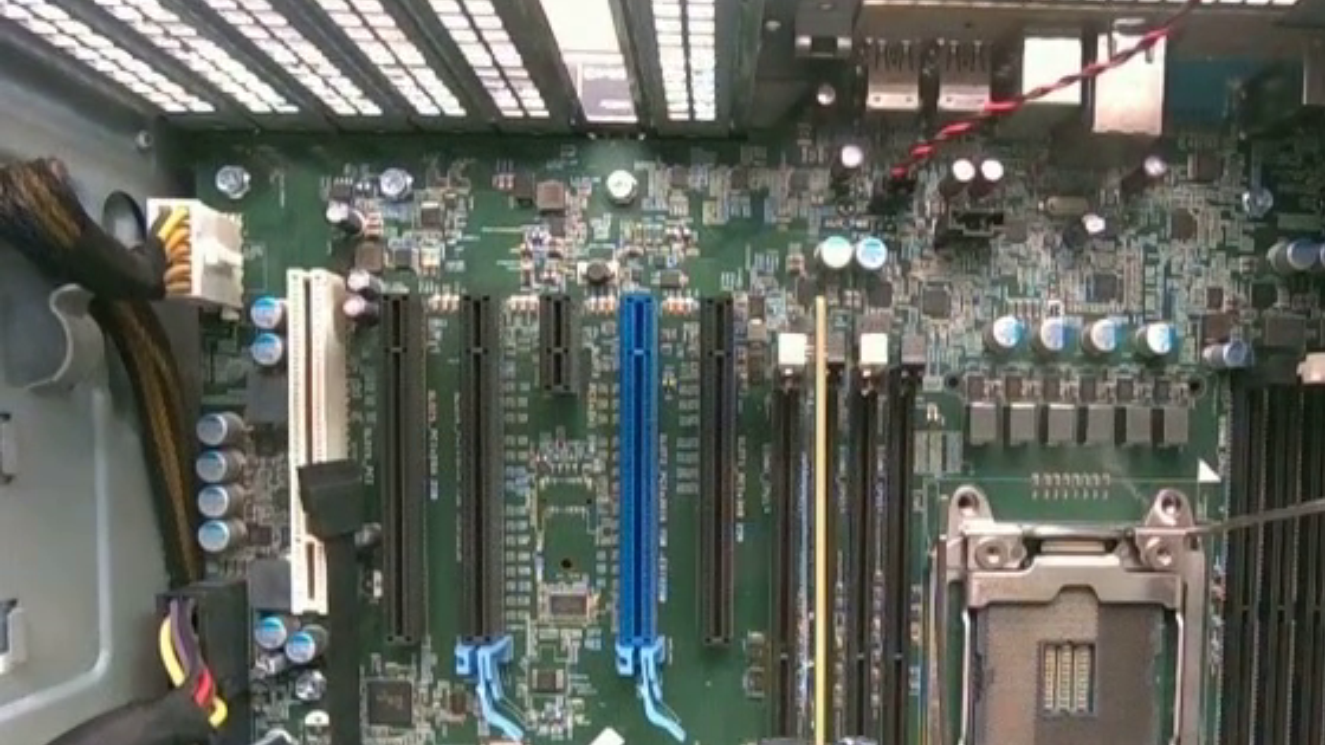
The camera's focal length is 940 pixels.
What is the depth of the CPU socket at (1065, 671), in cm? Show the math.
Physical size ≈ 7.6 cm
Edge pixels: (933, 671), (1203, 671)
Apparent size = 1203 − 933 = 270 px
Depth = focal length × physical size / apparent size = 940 × 7.6 / 270 = 26.5 cm
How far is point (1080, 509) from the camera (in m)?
0.253
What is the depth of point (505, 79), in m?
0.206
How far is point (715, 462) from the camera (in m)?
0.246
